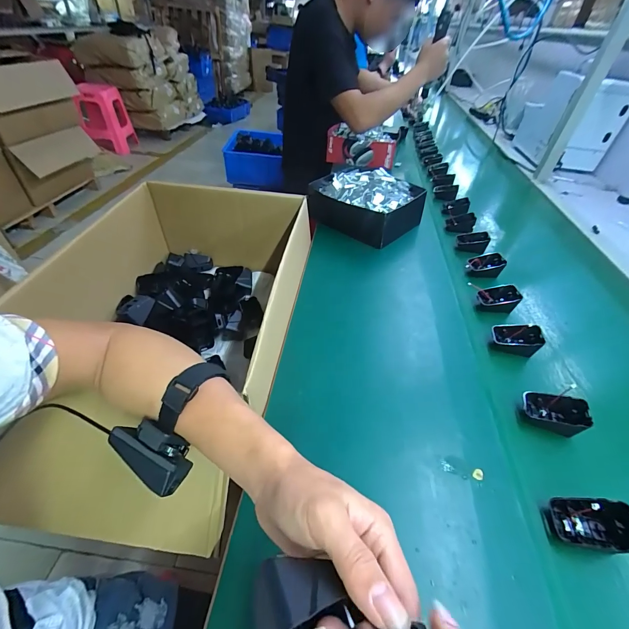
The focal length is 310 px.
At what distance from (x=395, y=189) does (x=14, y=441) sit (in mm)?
805

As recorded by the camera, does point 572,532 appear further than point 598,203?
No

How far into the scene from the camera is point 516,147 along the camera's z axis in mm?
1448

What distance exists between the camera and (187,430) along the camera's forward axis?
268 millimetres

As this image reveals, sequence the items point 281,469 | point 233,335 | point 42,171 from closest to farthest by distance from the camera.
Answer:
point 281,469
point 233,335
point 42,171

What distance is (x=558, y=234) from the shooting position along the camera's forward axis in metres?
1.07

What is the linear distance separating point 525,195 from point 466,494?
4.199ft

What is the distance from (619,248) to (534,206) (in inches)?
17.56

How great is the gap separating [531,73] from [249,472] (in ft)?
7.00

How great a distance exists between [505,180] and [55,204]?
8.629 feet

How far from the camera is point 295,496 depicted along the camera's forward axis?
0.634 ft

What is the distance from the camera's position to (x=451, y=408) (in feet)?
1.39

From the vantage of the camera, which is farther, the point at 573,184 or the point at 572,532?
the point at 573,184

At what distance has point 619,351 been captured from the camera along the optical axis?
0.83 metres

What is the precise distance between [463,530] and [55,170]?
264.5 centimetres

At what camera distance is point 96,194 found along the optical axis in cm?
232.3

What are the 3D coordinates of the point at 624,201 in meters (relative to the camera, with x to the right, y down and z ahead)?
(1.031, -0.376, 1.028)

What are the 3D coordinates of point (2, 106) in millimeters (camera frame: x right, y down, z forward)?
(-1855, -1237, 1932)

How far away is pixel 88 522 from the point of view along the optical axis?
1.170 ft

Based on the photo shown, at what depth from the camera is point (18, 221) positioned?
1971 mm

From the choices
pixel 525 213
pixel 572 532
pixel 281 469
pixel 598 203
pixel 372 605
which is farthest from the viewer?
pixel 525 213

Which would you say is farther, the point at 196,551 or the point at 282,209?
the point at 282,209

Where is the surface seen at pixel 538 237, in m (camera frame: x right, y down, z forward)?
(0.863, -0.295, 1.192)
